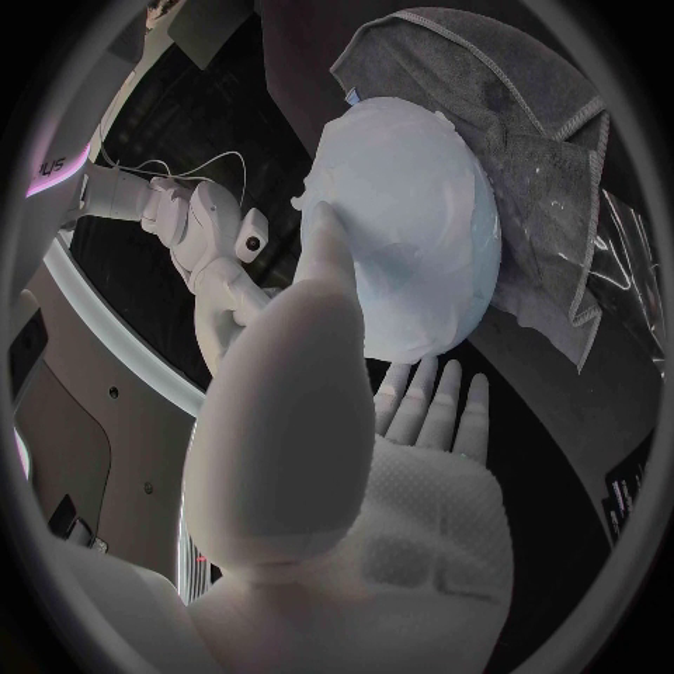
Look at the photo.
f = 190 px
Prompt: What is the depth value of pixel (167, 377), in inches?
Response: 47.0 inches

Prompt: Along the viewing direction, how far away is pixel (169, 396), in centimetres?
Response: 112.9 centimetres

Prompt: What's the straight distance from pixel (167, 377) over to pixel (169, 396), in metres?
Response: 0.151 metres

